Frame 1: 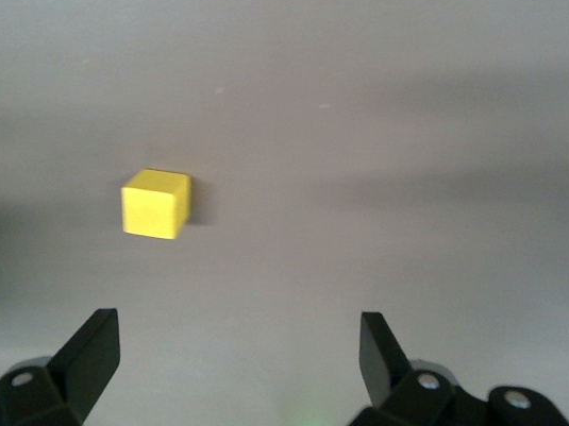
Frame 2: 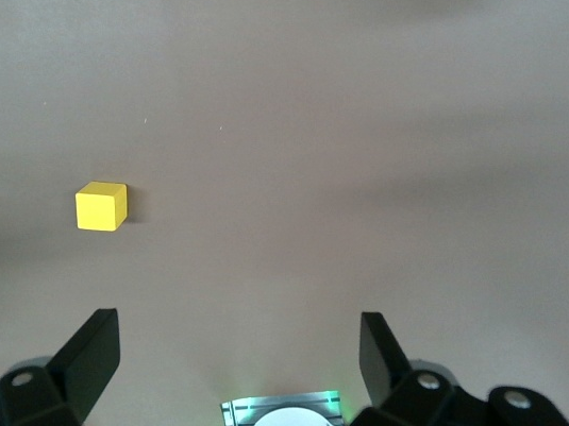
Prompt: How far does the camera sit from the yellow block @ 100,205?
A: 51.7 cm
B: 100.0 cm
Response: A

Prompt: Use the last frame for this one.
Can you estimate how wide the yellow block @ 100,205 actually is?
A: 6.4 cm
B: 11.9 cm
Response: A

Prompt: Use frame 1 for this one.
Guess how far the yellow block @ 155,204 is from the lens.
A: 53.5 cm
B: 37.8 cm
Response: B

